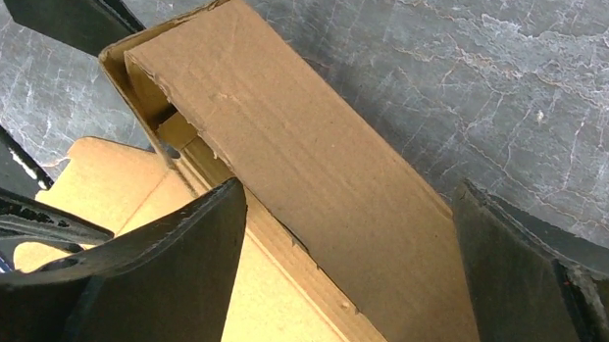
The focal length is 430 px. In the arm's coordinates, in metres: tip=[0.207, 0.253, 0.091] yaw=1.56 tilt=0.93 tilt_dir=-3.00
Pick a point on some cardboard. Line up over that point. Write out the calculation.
Cardboard: at (224, 92)
Spot straight below the gripper: (348, 185)
Offset right in the picture: about -0.041 m
Offset up in the picture: about 0.033 m
Picture right, in the arm's axes = (cos(yaw), sin(yaw)) = (cos(1.56), sin(1.56)) = (0.011, 1.000)
Picture up, in the arm's axes = (-sin(yaw), cos(yaw)) = (-1.000, 0.011)
Move = offset right * picture right + offset up * picture up = -0.041 * (0.011, 1.000) + 0.033 * (-1.000, 0.011) = (-0.033, -0.041) m
New position = tip + move = (0.207, 0.253) + (-0.033, -0.041) = (0.174, 0.212) m
Distance to move = sqrt((-0.033)^2 + (-0.041)^2) = 0.053 m
Already lined up (within 0.02 m)? 0.053 >= 0.02, so no
